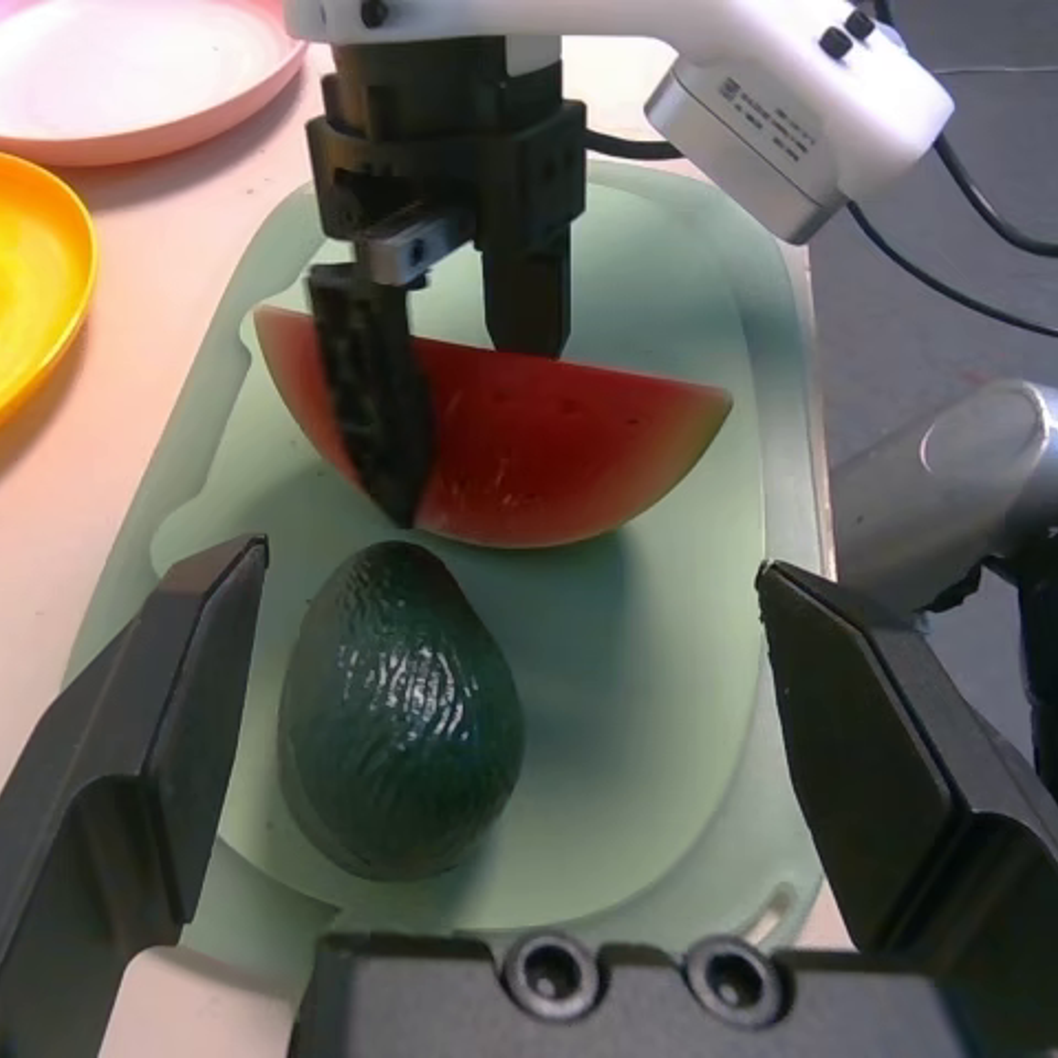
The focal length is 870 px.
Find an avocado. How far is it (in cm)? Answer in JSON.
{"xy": [400, 704], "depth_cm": 16.9}
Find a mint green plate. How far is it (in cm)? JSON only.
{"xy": [644, 832], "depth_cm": 20.5}
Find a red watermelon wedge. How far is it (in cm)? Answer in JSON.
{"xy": [556, 450], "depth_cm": 20.9}
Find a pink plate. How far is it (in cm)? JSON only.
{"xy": [60, 82], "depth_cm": 42.9}
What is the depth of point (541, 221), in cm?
19.6
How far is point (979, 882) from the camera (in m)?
0.08
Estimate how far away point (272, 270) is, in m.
0.34
